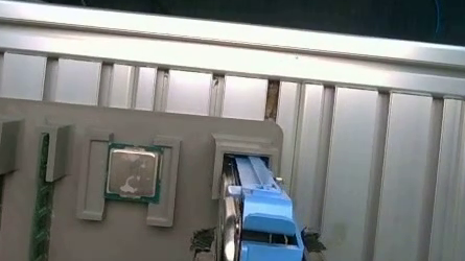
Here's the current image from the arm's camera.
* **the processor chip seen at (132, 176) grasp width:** 3.4cm.
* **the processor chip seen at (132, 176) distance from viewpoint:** 27.4cm.
